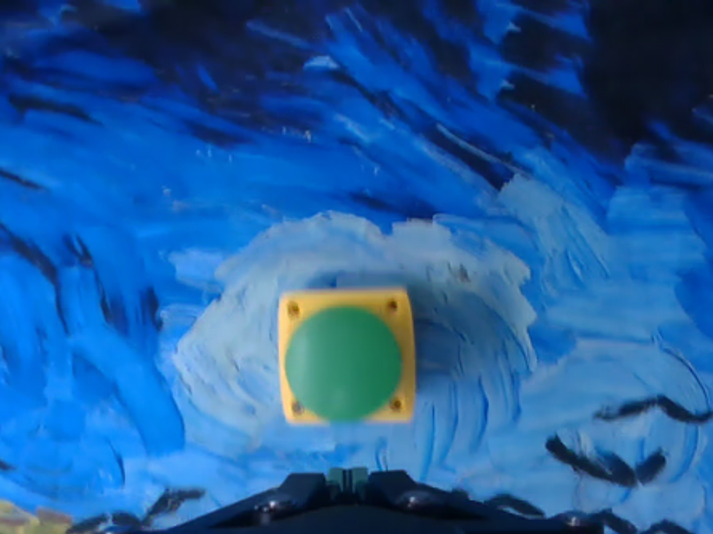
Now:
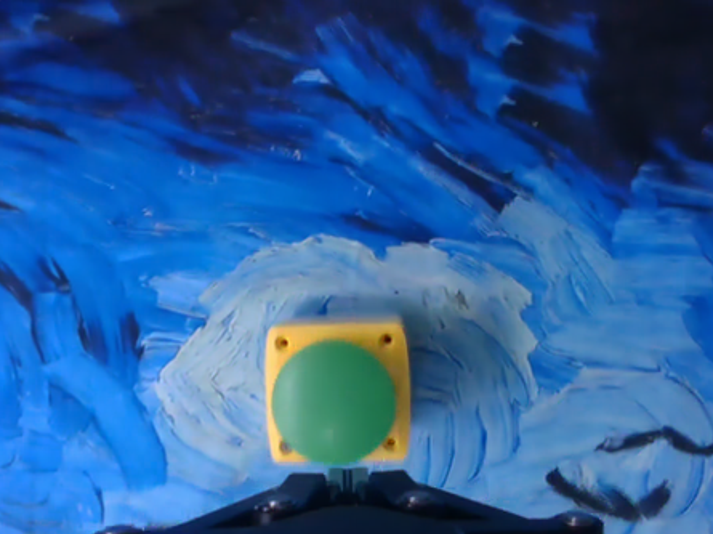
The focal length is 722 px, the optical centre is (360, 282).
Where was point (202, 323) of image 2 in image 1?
[218, 295]
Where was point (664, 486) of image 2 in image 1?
[659, 453]
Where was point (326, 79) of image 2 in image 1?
[335, 64]
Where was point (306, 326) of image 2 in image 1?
[317, 294]
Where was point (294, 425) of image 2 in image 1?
[306, 386]
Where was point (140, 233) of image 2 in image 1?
[159, 211]
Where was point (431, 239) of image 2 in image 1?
[434, 215]
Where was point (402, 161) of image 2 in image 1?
[407, 142]
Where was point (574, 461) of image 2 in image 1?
[572, 428]
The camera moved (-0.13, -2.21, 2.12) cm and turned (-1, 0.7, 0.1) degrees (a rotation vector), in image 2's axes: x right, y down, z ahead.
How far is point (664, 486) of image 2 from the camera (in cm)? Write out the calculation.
Same point in image 1: (659, 453)
Lens distortion: small
Corrected for the turn = (659, 453) rotated by (1, -0.7, -0.1) degrees = (648, 438)
Disparity in y = 438 - 486 = -48 px
Pixels from centre = 438 - 282 = 156 px
Depth = (focal length · move down - pixels from centre · move ahead) / disparity = (722 · (-2.21) - 156 · 2.12) / (-48) = (-1595.62 - 330.72) / (-48) = -1926.34 / (-48) = 40.1 cm
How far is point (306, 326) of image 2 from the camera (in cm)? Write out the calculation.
Same point in image 1: (317, 294)
Lens distortion: small
Corrected for the turn = (317, 294) rotated by (1, -0.7, -0.1) degrees = (308, 281)
Disparity in y = 281 - 326 = -45 px
Pixels from centre = 281 - 282 = -1 px
Depth = (focal length · move down - pixels from centre · move ahead) / disparity = (722 · (-2.21) - (-1) · 2.12) / (-45) = (-1595.62 - (-2.12)) / (-45) = -1593.5 / (-45) = 35.4 cm
